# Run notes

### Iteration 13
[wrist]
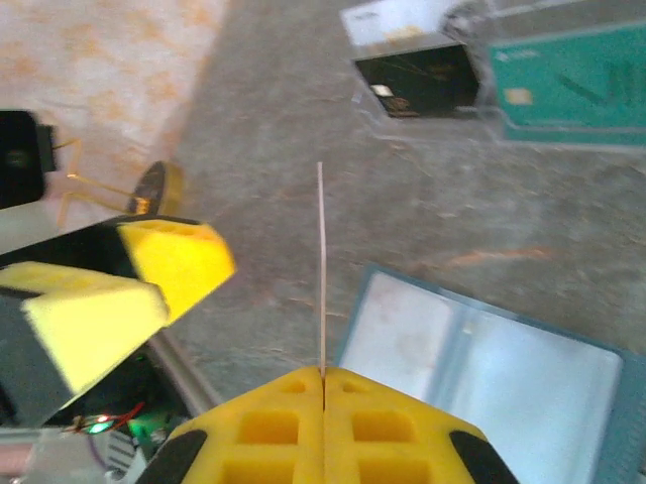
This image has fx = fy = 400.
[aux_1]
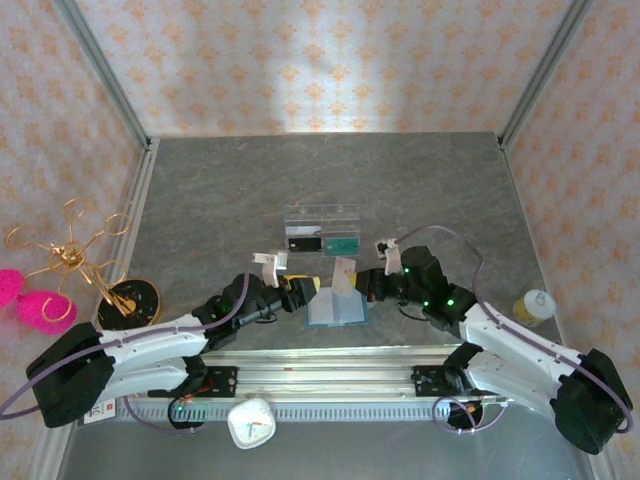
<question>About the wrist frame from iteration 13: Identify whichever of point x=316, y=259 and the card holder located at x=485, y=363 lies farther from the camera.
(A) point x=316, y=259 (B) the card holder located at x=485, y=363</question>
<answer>A</answer>
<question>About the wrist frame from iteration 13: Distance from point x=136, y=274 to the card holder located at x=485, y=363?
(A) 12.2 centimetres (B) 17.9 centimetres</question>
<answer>B</answer>

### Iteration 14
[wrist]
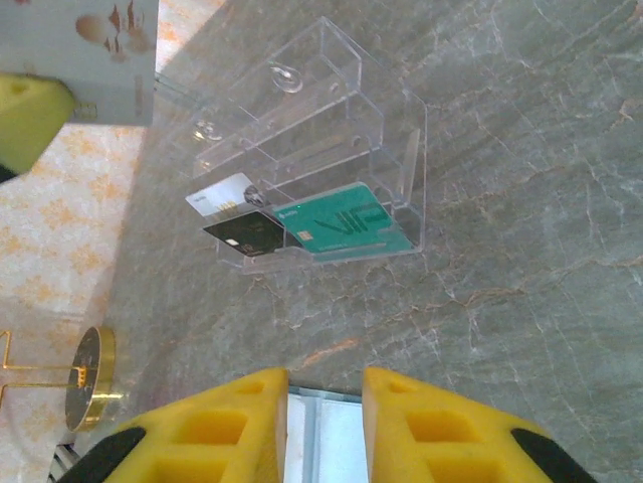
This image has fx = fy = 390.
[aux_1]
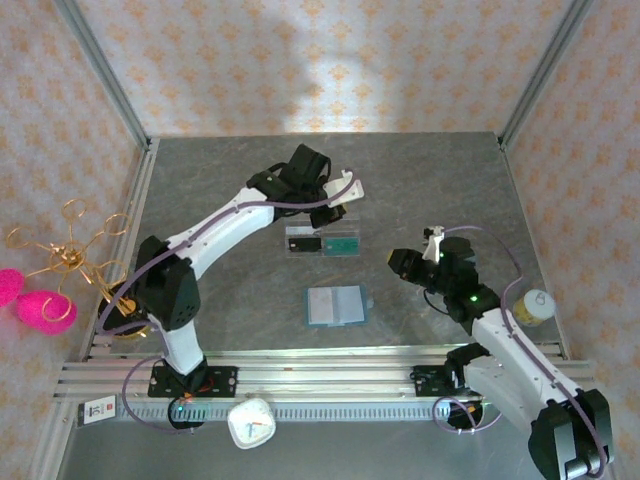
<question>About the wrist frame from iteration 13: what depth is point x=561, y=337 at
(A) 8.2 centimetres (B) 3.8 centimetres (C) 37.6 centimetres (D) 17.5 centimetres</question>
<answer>D</answer>
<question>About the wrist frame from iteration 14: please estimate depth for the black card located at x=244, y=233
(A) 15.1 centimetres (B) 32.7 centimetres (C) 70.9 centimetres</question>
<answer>B</answer>
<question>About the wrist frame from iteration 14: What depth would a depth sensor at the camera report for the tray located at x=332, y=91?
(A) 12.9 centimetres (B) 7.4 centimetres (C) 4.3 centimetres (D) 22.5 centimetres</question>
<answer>D</answer>
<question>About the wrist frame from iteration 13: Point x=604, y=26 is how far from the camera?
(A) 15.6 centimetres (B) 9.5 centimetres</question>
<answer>A</answer>
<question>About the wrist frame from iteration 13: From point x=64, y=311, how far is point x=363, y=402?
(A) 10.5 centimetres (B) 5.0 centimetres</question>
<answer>A</answer>
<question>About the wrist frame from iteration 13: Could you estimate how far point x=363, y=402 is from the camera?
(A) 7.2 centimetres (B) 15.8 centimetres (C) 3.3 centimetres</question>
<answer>A</answer>
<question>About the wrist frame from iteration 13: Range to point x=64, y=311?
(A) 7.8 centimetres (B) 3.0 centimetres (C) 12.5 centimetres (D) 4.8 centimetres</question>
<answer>C</answer>
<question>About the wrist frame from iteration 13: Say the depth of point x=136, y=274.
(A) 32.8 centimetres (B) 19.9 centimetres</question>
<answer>B</answer>
